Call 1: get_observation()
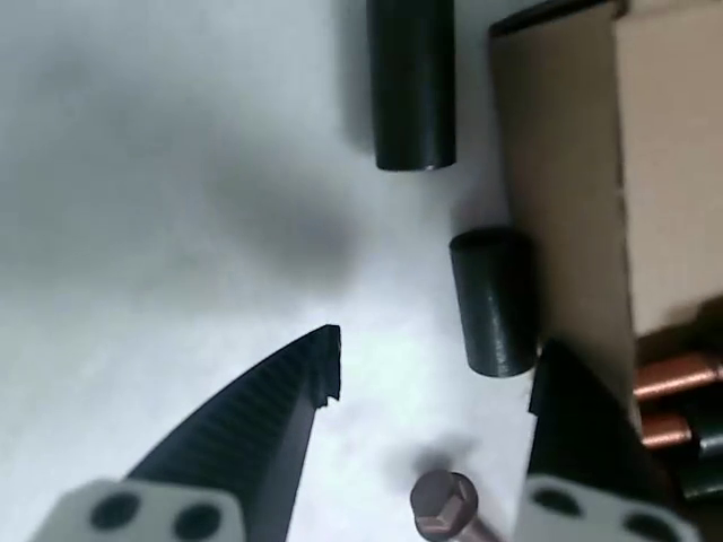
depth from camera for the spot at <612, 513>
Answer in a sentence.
It's about 7.5 centimetres away.
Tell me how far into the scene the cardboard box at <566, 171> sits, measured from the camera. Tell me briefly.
10.1 centimetres, roughly.
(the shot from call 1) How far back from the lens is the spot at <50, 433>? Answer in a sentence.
It's about 12.9 centimetres away.
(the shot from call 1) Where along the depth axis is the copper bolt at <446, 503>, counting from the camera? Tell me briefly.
About 13.3 centimetres from the camera.
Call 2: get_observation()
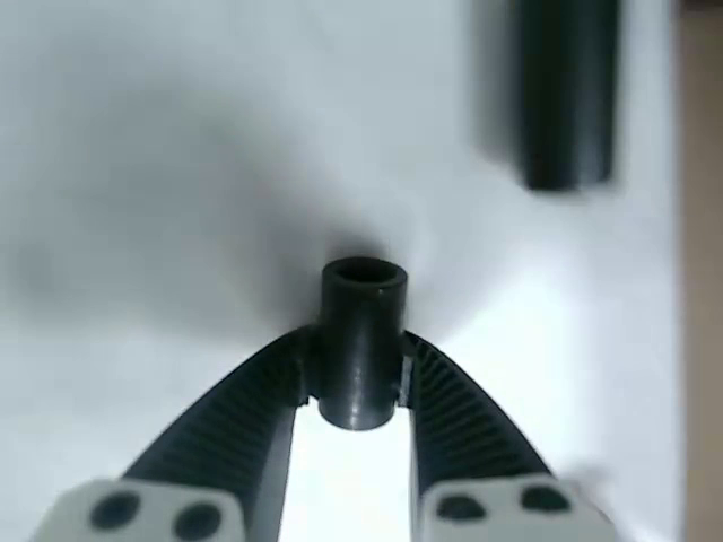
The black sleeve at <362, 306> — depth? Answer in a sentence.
The depth is 12.0 centimetres.
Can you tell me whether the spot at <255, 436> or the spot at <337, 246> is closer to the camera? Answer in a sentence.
The closer one is the spot at <255, 436>.
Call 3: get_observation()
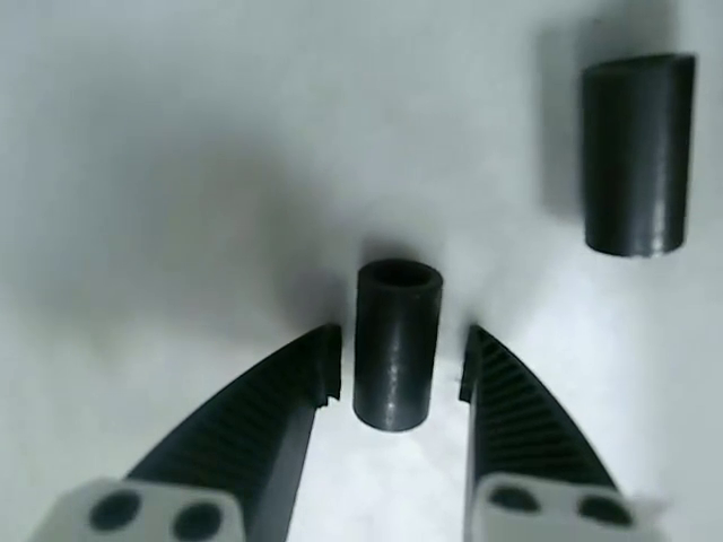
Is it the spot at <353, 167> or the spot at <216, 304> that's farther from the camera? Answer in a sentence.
I'd go with the spot at <216, 304>.
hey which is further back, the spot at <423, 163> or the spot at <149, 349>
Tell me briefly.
Looks like the spot at <149, 349>.
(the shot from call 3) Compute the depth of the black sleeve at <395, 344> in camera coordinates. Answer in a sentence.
It's 12.5 centimetres away.
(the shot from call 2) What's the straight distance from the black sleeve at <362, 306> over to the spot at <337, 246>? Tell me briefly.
Just about 3.2 centimetres.
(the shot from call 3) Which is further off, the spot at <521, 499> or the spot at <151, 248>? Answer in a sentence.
That's the spot at <151, 248>.
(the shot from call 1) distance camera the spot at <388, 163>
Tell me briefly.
10.9 centimetres, roughly.
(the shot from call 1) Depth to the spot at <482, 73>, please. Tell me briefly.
Close to 11.6 centimetres.
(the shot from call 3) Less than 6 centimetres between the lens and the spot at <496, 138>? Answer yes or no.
no
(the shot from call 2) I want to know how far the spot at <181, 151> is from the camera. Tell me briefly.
About 13.3 centimetres from the camera.
